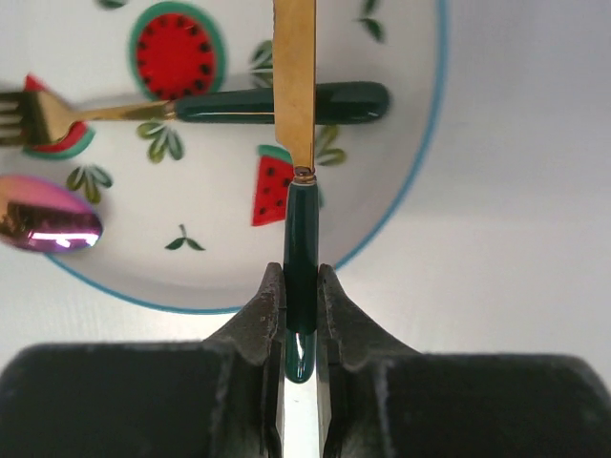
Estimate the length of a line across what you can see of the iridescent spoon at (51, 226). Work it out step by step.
Physical span ≈ 3.2 cm
Edge pixels: (51, 183), (51, 253)
Span in the image = 253 - 183 = 70 px
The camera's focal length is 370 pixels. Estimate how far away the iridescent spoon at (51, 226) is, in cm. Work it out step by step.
Distance from the camera = focal length * physical span / span in the image = 370 * 3.2 / 70 = 16.9 cm
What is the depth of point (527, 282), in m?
0.168
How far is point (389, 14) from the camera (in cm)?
13.5
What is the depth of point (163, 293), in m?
0.188
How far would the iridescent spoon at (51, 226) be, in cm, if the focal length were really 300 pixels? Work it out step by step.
Distance from the camera = focal length * physical span / span in the image = 300 * 3.2 / 70 = 13.7 cm
